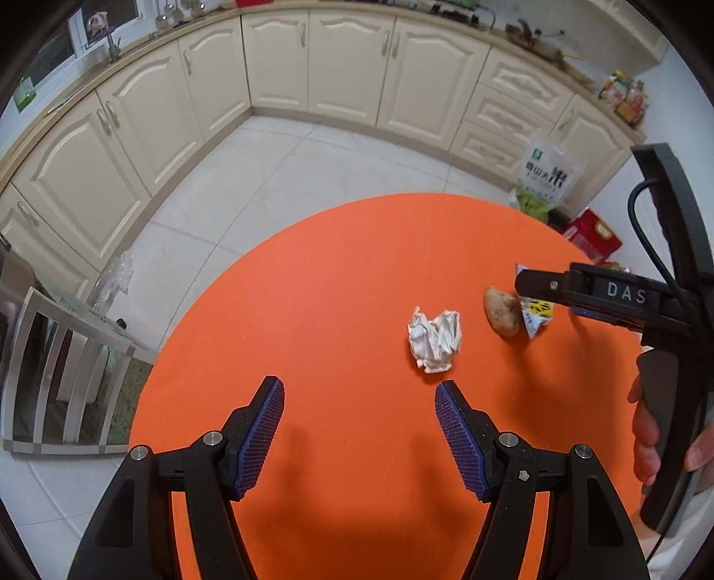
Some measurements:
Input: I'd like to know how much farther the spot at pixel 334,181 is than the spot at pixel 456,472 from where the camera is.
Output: Looks like 41.1 inches.
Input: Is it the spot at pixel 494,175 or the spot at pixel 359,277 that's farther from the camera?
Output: Farther: the spot at pixel 494,175
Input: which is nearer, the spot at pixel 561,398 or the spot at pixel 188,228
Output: Pretty sure it's the spot at pixel 561,398.
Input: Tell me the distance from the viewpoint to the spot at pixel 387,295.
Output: Roughly 9.0 inches.
